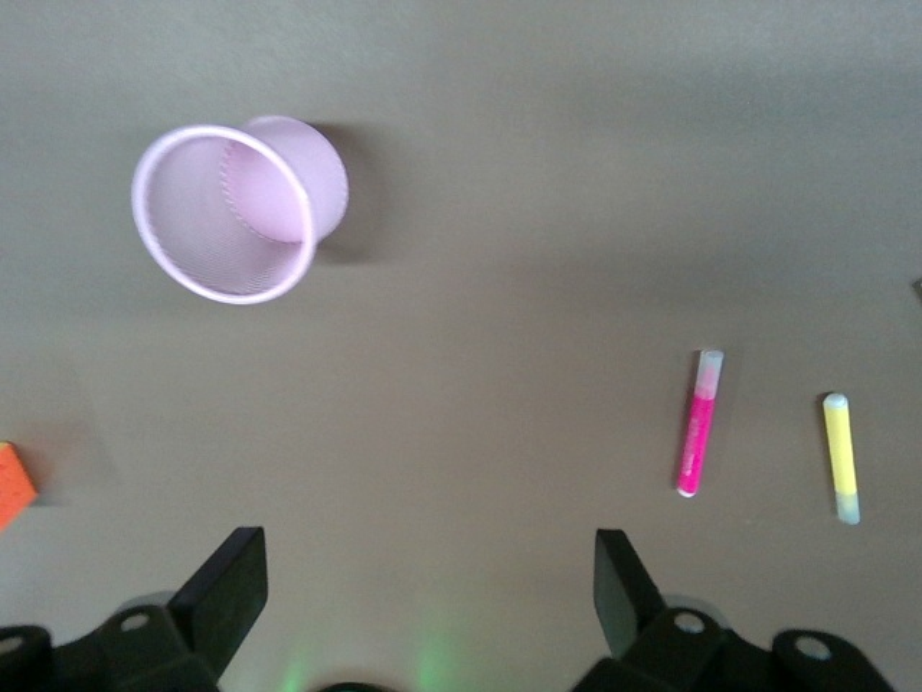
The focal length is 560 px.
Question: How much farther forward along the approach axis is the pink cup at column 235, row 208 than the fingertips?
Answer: ~0.202 m

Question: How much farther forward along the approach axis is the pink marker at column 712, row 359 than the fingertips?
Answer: ~0.242 m

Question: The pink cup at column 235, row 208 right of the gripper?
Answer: no

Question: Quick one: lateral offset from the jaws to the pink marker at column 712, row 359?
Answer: right by 0.188 m

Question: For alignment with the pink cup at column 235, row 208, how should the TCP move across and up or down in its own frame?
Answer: left by 0.136 m and up by 0.137 m

